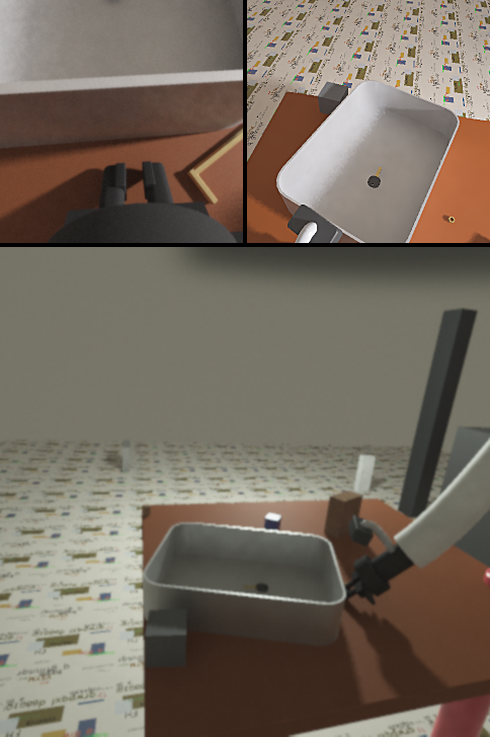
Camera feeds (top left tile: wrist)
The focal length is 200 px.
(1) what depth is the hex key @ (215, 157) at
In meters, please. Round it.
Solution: approx. 0.12 meters
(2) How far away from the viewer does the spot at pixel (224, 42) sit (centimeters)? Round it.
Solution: approx. 15 centimeters
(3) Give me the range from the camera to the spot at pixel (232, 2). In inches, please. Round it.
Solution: approx. 6 inches
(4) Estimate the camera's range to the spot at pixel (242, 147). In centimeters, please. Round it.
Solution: approx. 13 centimeters
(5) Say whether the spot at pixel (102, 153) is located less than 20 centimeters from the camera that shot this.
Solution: yes
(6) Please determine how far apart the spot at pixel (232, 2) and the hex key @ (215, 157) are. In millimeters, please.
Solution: approx. 128 millimeters
